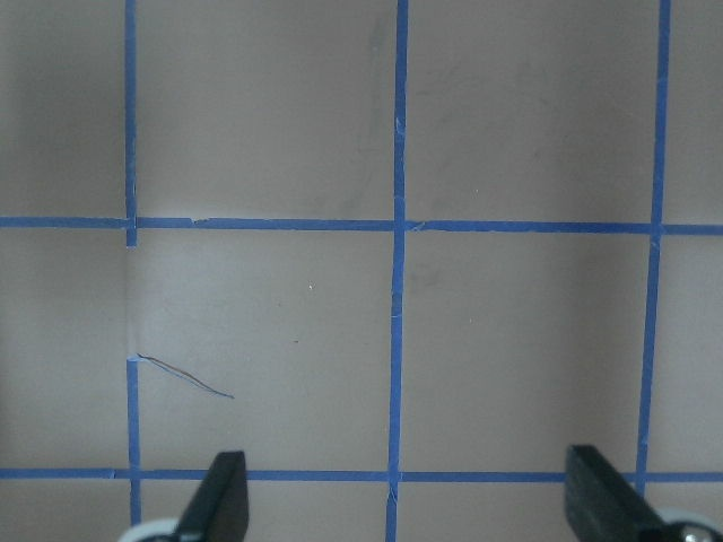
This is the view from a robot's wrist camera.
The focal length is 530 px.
what depth is the surface at (x=377, y=174) at
Round it. -> 19 inches from the camera.
Distance of the surface at (x=668, y=437) relative to the surface at (x=229, y=338)? Round it. -> Roughly 17 inches.
Please estimate how far the surface at (x=407, y=369) lies from the surface at (x=467, y=418). Round it. -> Roughly 3 inches in a straight line.
What's the camera depth reading for the surface at (x=229, y=338)? Round it. -> The surface at (x=229, y=338) sits about 19 inches away.
